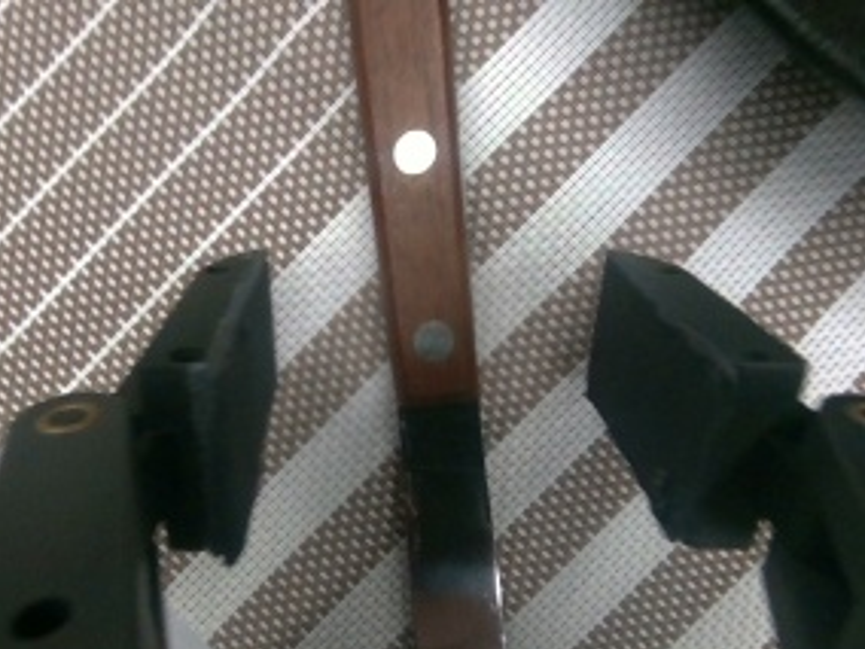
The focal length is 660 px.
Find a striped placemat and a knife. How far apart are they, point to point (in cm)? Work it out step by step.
Striped placemat: at (22, 153), depth ≈ 10.7 cm
Knife: at (427, 287), depth ≈ 9.3 cm
Gap across the image ≈ 7.0 cm
Depth gap = 10.7 - 9.3 = 1.4 cm
Distance = sqrt(gap across the image^2 + depth gap^2) = sqrt(7.0^2 + 1.4^2) = 7.1 cm
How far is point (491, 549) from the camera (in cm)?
9.7
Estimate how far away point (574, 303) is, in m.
0.106
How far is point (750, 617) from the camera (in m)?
0.109
